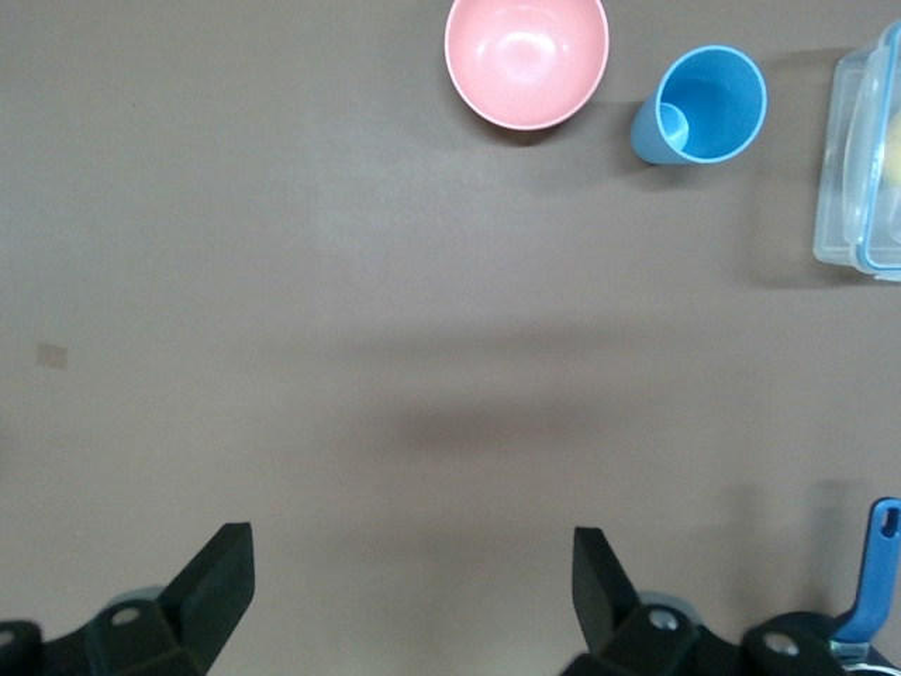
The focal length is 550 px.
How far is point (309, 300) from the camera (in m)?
0.533
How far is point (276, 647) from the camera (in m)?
0.602
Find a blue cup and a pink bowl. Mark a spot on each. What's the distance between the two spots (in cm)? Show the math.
Blue cup: pixel (706, 111), depth ≈ 47.1 cm
Pink bowl: pixel (527, 59), depth ≈ 48.3 cm
Offset across the image ≈ 16.2 cm
Depth offset = 48.3 - 47.1 = 1.2 cm
Straight-line distance = sqrt(offset across the image^2 + depth offset^2) = sqrt(16.2^2 + 1.2^2) = 16.2 cm
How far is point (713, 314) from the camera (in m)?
0.537
